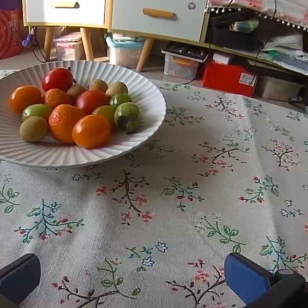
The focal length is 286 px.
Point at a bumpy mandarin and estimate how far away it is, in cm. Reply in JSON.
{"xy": [63, 122], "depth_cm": 25.7}
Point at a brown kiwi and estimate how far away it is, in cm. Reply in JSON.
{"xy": [33, 128], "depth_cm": 25.5}
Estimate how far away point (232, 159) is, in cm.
29.1
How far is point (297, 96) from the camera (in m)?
1.092
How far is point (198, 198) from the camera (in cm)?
25.3
